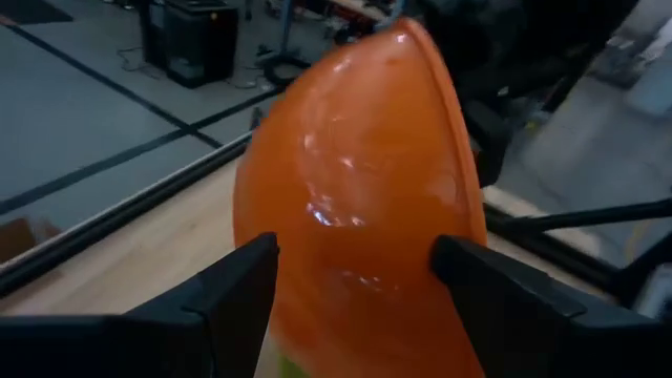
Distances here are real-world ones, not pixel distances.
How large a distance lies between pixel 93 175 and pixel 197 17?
1.277 metres

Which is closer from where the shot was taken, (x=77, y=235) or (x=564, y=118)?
(x=77, y=235)

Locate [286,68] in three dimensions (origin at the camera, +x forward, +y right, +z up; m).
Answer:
(3.286, -0.506, 1.196)

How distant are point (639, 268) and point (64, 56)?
3272 millimetres

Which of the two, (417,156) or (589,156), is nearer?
(417,156)

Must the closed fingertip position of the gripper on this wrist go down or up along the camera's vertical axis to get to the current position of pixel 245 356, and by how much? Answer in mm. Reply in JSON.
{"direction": "down", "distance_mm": 18}

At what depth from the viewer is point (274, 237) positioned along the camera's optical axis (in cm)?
10.1

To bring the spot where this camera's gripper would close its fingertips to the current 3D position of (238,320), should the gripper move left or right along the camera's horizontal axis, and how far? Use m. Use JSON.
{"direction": "left", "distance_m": 0.031}

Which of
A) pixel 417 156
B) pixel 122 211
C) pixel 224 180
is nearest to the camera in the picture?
pixel 417 156

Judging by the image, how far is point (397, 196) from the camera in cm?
11.3

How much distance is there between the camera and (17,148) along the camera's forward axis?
1.641 metres

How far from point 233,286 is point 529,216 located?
0.710 metres

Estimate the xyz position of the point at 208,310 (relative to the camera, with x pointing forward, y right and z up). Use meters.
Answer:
(0.060, -0.023, -0.021)

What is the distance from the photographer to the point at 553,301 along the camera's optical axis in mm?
63

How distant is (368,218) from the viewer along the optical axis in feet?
0.371

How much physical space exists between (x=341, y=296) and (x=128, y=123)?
232.2cm

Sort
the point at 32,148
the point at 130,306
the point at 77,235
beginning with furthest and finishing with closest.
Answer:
the point at 32,148
the point at 77,235
the point at 130,306

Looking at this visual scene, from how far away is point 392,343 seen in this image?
0.117m

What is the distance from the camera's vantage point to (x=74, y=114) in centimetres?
194.5

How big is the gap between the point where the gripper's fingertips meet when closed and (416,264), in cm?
1.6

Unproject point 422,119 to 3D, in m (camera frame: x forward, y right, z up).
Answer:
(0.116, 0.029, 0.025)

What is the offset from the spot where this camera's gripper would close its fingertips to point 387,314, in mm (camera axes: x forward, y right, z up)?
(5, 7, -22)

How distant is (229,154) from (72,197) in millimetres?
1345

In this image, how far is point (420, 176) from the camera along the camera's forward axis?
0.113m

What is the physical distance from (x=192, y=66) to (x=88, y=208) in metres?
1.387

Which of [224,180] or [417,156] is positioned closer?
[417,156]

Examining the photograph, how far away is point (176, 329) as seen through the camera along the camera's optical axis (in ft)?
0.167
